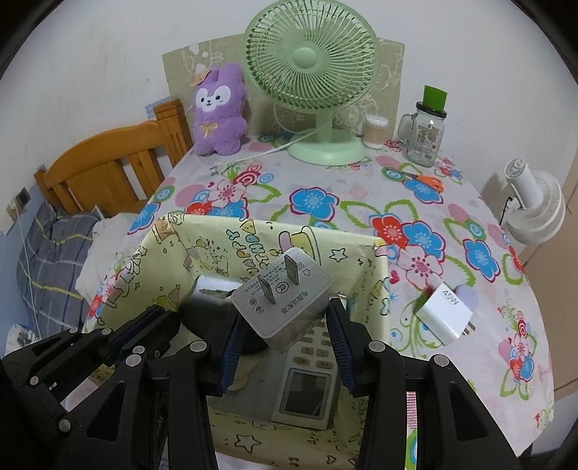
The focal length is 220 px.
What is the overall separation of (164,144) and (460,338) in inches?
28.78

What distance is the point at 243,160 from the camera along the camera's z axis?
436 mm

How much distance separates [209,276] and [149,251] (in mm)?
80

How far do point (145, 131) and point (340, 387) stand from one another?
0.69 meters

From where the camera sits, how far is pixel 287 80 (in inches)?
10.54

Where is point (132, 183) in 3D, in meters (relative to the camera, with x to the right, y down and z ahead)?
(-0.560, -0.230, 0.637)

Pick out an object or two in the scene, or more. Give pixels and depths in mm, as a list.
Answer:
- remote control (307, 383): 150 mm
- open yellow box (376, 286): 135 mm
- white charger (446, 315): 176 mm
- grey plug charger (284, 302): 87 mm

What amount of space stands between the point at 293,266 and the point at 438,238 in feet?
0.95

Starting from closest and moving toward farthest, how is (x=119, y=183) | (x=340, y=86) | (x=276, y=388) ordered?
(x=276, y=388), (x=340, y=86), (x=119, y=183)

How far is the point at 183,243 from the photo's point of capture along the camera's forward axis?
0.20m

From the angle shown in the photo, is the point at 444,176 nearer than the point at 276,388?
No

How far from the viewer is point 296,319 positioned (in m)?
0.09

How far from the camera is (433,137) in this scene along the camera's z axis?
0.35 meters

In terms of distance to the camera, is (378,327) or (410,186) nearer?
(378,327)

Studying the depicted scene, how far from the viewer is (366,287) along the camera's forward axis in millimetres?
152

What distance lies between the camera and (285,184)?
0.37 m

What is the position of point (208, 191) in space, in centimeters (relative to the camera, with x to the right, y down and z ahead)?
(-13.9, -10.0, 37.0)

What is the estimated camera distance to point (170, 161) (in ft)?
1.77
